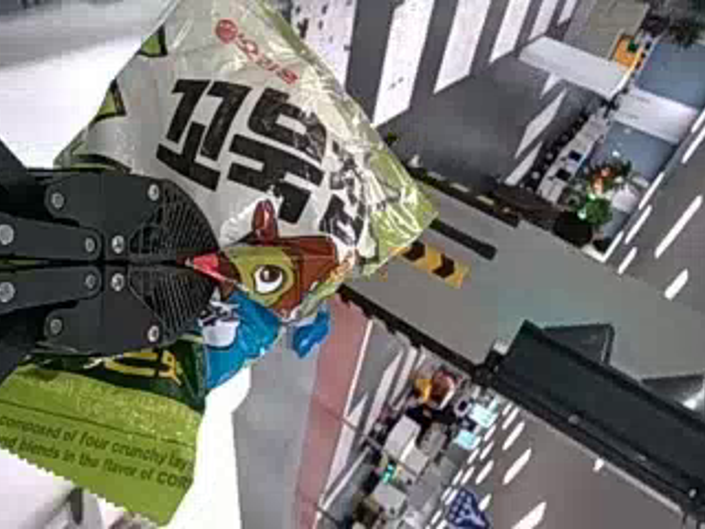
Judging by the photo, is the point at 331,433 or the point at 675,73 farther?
the point at 675,73

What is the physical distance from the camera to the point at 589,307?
2.56 meters

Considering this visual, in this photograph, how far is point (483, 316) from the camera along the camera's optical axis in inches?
101.01

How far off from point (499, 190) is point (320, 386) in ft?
11.99

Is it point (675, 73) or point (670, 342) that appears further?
point (675, 73)

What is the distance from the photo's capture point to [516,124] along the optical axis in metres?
5.71

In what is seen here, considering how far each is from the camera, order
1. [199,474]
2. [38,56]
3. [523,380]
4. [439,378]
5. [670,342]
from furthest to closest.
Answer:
[439,378] > [670,342] > [523,380] > [199,474] > [38,56]

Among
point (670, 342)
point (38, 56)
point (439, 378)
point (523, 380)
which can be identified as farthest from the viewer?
point (439, 378)

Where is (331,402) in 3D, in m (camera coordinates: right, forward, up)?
(-0.212, 4.948, -1.425)

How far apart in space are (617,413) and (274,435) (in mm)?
2877

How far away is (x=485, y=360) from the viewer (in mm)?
1784

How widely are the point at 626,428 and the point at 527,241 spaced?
1512 mm

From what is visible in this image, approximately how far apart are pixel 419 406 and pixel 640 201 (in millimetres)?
7661

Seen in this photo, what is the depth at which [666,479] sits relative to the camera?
1537mm

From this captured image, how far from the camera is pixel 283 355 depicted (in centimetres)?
316.2

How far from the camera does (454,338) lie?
9.053ft

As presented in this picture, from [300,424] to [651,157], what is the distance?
11.97 meters

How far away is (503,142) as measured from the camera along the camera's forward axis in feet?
18.37

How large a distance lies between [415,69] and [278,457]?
342.5 centimetres

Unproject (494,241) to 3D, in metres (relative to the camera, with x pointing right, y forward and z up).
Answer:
(0.861, 2.874, 0.140)

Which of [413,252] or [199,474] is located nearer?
[199,474]

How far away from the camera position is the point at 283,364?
128.16 inches

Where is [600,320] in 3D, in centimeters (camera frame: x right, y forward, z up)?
(131.7, 250.1, -29.9)
